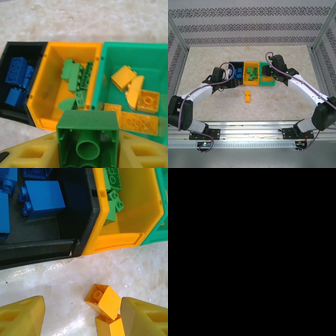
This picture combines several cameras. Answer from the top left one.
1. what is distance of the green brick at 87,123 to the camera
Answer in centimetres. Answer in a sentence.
The range from the camera to the green brick at 87,123 is 7.7 centimetres.
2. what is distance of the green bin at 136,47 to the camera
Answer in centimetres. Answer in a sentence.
The range from the camera to the green bin at 136,47 is 23.2 centimetres.
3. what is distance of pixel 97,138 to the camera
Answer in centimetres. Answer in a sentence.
The range from the camera to pixel 97,138 is 7.9 centimetres.
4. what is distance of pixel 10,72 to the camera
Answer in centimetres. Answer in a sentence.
The range from the camera to pixel 10,72 is 34.0 centimetres.
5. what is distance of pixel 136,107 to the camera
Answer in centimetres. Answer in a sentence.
The range from the camera to pixel 136,107 is 24.7 centimetres.
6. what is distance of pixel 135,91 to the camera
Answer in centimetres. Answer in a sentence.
The range from the camera to pixel 135,91 is 24.9 centimetres.
